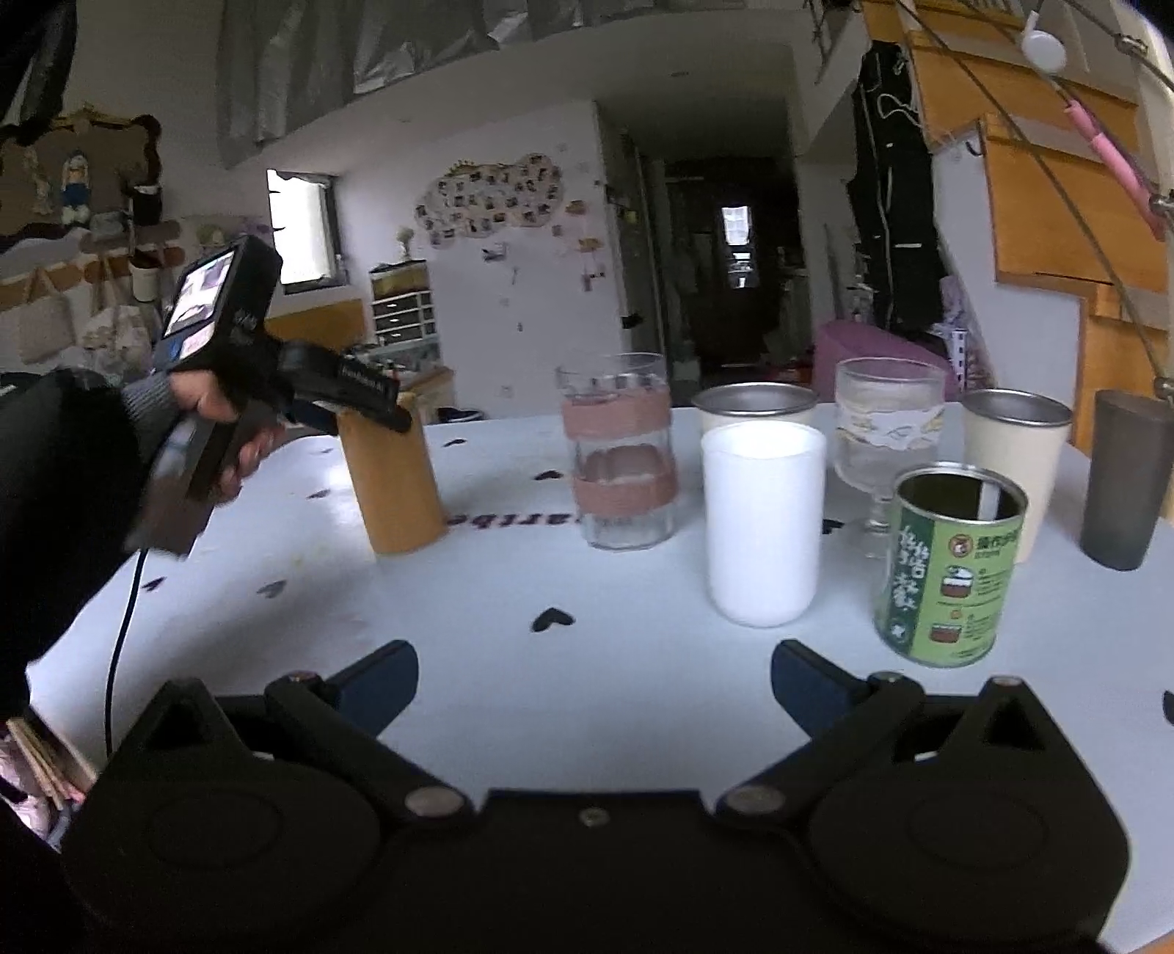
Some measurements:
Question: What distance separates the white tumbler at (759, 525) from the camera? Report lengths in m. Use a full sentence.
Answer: Relative to the camera, the white tumbler at (759, 525) sits at a depth of 0.255 m.

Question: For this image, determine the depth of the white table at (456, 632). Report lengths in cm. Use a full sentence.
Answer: The white table at (456, 632) is at a depth of 31.8 cm.

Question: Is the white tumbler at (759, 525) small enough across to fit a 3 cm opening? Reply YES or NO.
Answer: NO.

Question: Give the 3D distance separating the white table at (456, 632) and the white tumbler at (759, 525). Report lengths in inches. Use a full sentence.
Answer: The segment joining the white table at (456, 632) and the white tumbler at (759, 525) has a length of 7.4 in.

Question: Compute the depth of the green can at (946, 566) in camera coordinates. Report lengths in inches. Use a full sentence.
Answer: From where the picture was taken, the green can at (946, 566) is about 8.2 in away.

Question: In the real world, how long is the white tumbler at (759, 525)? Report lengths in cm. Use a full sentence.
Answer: End to end, the white tumbler at (759, 525) spans about 11.2 cm.

